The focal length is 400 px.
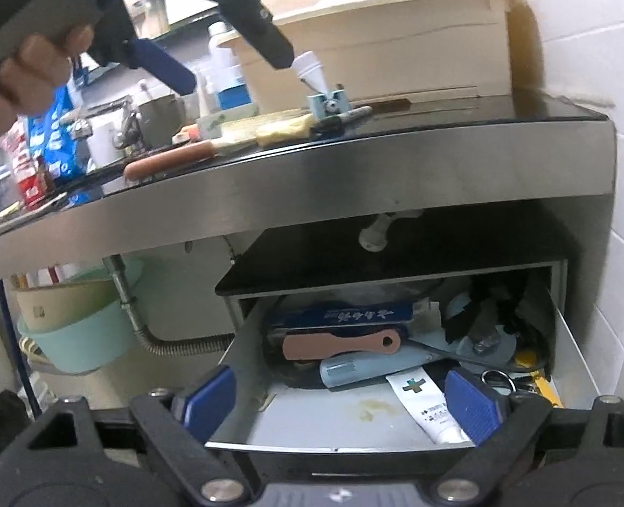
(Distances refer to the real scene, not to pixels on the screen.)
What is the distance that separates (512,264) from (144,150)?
0.848m

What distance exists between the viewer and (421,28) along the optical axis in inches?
18.25

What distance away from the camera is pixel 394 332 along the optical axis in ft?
1.639

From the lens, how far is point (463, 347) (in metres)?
0.455

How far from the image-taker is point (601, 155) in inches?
11.47

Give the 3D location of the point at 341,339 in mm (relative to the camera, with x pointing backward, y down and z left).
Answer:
(-526, 114, -39)

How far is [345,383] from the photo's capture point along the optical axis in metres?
0.512

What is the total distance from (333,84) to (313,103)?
0.104 meters

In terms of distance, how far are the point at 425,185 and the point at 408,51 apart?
10.08 inches

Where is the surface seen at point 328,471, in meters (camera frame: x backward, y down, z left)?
(-0.271, 0.164, -0.011)

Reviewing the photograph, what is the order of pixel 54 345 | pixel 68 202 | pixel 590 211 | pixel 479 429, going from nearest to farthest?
pixel 479 429 < pixel 590 211 < pixel 68 202 < pixel 54 345

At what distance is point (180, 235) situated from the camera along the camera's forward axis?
1.395ft

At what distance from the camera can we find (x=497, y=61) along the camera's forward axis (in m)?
0.465

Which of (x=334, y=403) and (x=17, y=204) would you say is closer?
(x=334, y=403)

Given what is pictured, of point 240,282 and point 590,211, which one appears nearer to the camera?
point 590,211

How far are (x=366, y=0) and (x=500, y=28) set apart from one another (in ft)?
0.608

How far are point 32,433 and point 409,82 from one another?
0.557 metres

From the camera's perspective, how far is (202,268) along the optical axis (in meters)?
1.029

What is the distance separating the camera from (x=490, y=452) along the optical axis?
0.063m

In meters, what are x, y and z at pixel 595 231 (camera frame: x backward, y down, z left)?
(-0.365, -0.029, -0.314)

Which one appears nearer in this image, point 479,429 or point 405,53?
point 479,429

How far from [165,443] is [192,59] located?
1.003 meters

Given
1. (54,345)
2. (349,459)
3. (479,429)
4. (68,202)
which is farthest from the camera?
(54,345)
